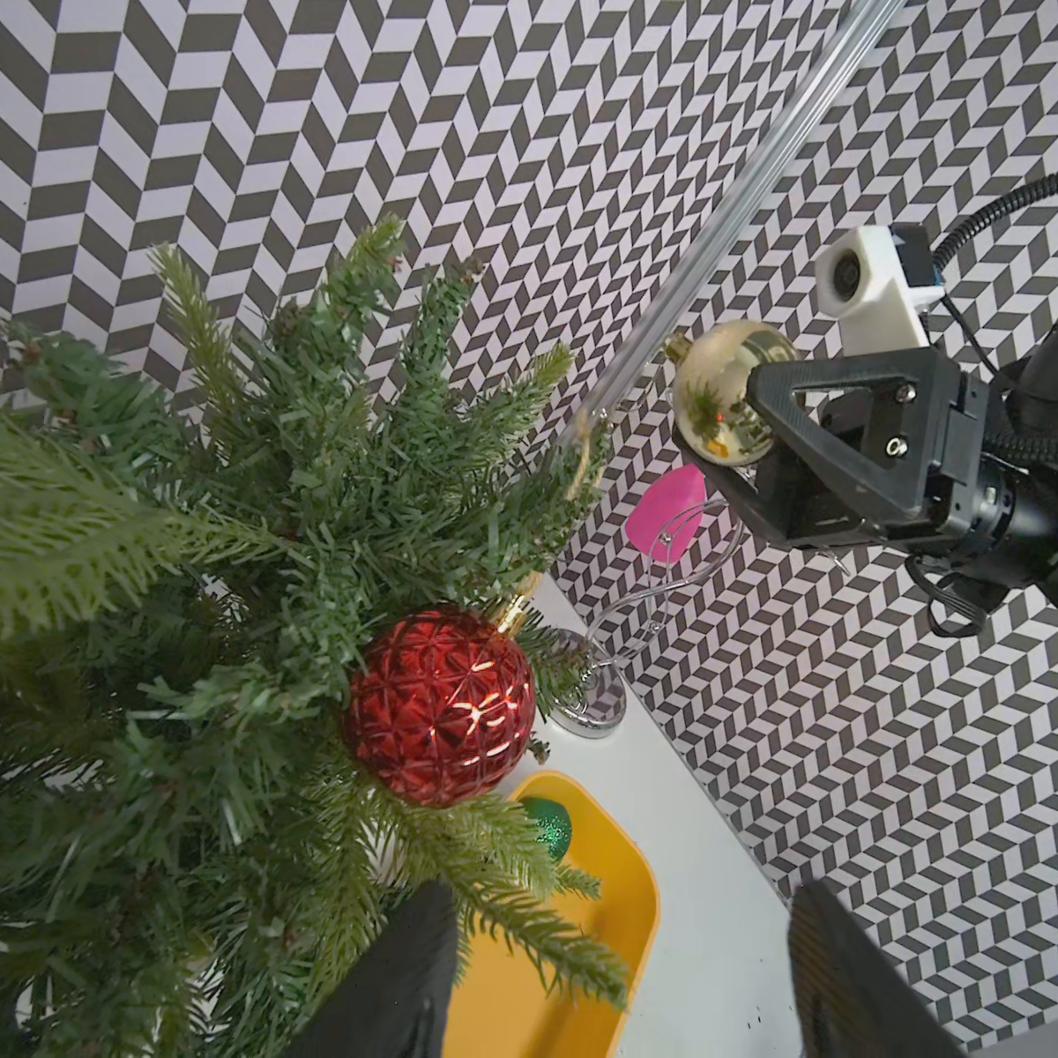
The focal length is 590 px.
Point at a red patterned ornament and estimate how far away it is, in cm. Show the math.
Position in the image: (435, 721)
Edges: (375, 640), (508, 773)
Size in pixels = √((508 - 375)² + (773 - 640)²) = 188 px
True size ≈ 5.1 cm
Depth = focal length · true size / size in pixels = 590 · 5.1 / 188 = 16.0 cm
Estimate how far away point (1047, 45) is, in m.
0.57
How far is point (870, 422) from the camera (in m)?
0.24
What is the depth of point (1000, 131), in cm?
59.7
